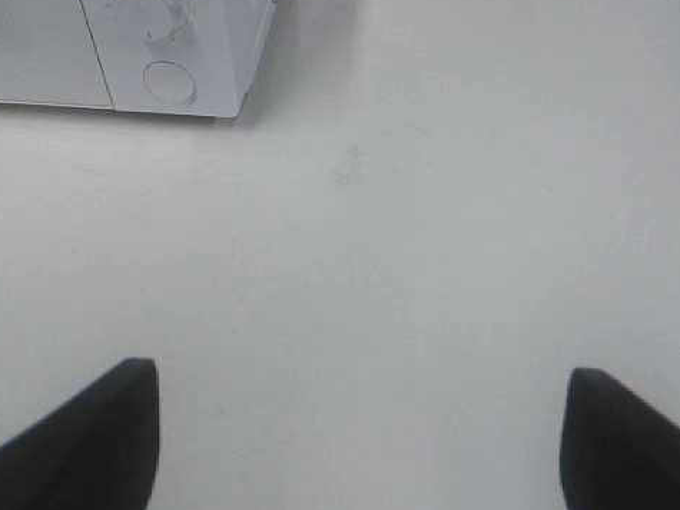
From the camera's viewpoint, the farther of pixel (102, 473) and pixel (460, 361) is pixel (460, 361).
Pixel (503, 229) sits 47.1 cm from the camera.
The image puts pixel (234, 292) at a depth of 44.0 cm.
Measured from the camera, pixel (29, 83) is 52.5 cm away.
